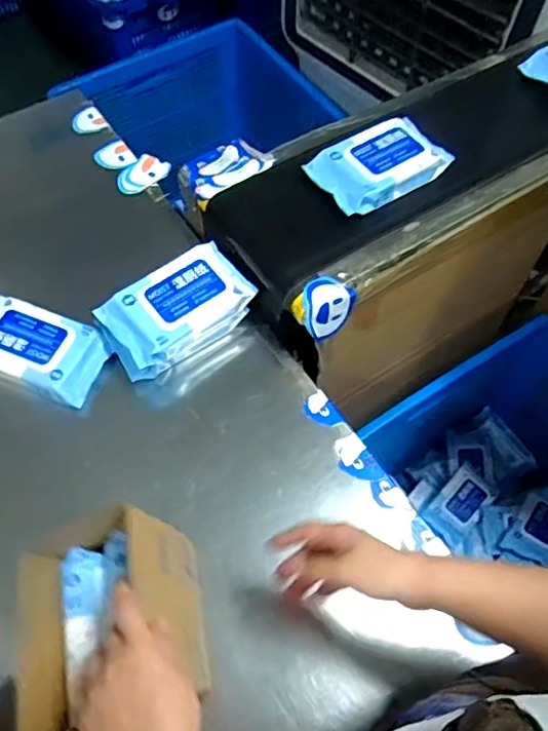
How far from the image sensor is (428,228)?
0.758 meters

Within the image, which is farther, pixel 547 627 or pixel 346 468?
pixel 346 468

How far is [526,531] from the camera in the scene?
1203 mm

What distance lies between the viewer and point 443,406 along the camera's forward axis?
1379 millimetres

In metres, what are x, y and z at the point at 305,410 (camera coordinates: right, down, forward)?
(0.040, 0.058, 0.745)

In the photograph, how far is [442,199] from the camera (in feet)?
2.571

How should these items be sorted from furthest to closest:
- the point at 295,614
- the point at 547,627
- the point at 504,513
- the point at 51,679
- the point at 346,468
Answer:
the point at 504,513 > the point at 346,468 > the point at 295,614 > the point at 51,679 > the point at 547,627

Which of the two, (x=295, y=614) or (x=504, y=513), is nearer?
(x=295, y=614)

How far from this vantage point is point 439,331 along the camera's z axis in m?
1.085

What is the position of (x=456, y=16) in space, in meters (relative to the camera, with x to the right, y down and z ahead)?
(0.360, -0.689, 1.140)

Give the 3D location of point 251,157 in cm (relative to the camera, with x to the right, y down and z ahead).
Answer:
(-3.1, -29.4, 81.4)

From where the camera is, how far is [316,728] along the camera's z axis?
577mm

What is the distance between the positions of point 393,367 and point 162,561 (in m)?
0.662

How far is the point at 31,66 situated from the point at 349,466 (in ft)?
7.418

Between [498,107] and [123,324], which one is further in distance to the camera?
[498,107]

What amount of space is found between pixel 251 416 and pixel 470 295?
1.754 feet

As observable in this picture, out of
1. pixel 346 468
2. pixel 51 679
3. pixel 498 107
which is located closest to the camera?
pixel 51 679

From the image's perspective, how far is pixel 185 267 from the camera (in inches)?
29.52

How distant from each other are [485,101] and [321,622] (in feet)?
2.635

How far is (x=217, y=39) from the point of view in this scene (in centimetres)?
152.0

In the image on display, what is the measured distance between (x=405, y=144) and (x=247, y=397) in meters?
0.402

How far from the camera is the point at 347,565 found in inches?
18.04

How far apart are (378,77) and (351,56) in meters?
0.085
